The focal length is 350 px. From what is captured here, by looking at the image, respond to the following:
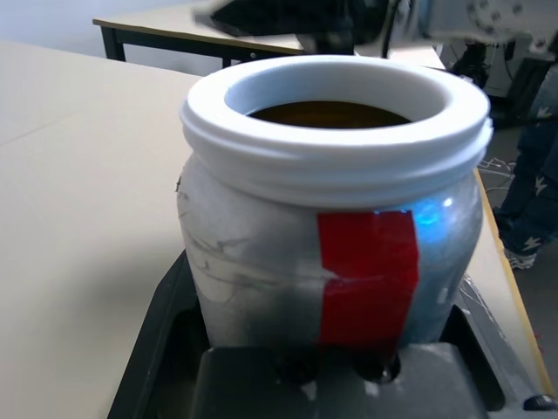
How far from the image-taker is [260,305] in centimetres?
6.0

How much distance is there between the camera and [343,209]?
5.4cm

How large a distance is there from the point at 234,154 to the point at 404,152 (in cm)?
2.5

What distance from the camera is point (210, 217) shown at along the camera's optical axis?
60 millimetres

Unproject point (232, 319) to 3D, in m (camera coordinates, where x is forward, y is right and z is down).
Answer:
(0.067, -0.010, 0.021)

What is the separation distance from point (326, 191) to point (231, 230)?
0.057 feet

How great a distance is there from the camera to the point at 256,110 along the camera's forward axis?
0.264 feet

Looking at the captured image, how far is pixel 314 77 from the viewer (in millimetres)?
83

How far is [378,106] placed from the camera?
84 mm

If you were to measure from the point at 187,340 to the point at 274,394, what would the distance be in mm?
32

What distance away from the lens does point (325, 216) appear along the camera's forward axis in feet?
0.179

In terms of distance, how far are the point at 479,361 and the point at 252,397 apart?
46 millimetres

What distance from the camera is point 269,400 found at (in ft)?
0.178

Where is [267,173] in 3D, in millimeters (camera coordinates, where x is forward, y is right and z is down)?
(51, -2, -6)

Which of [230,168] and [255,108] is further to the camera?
[255,108]

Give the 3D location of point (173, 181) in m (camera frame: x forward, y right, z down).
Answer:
(0.404, -0.130, -0.035)

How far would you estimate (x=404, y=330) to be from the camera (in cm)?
6.3
